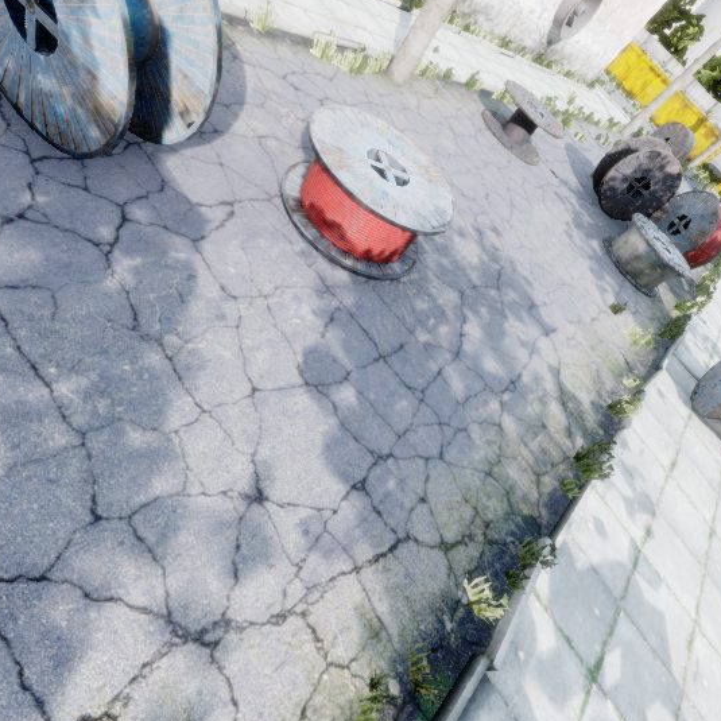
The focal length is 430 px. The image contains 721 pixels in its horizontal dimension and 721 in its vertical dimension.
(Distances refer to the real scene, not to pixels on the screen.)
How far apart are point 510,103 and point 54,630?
15.8 m

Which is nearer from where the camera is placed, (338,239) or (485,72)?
(338,239)

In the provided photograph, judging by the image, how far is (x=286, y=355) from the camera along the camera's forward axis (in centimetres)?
414

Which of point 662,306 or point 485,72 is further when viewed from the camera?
point 485,72

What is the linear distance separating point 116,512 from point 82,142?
10.1 ft

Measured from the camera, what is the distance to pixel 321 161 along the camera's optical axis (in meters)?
4.57

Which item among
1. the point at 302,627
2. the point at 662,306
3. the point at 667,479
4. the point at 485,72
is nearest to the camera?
the point at 302,627

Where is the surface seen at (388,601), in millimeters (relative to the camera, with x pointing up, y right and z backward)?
(-1908, 227, -3410)

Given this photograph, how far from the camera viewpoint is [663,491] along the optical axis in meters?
6.37

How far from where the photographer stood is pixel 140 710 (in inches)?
94.9

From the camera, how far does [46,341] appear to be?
10.3ft

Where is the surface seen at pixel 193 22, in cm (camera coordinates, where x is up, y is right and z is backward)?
(276, -136, -356)

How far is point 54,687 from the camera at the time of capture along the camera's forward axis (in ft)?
7.53

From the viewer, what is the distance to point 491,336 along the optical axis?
613 cm

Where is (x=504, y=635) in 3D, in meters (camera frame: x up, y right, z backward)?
(-2.32, 1.22, -3.61)

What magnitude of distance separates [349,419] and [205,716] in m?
2.33

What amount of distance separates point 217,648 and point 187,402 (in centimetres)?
170

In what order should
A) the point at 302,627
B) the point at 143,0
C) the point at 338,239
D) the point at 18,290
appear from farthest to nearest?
the point at 338,239 → the point at 143,0 → the point at 18,290 → the point at 302,627

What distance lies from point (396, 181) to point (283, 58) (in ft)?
11.9

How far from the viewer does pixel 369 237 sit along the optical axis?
5.11 meters

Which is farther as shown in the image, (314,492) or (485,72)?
(485,72)

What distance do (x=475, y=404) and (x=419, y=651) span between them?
2.68m

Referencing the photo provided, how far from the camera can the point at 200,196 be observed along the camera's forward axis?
15.2 ft
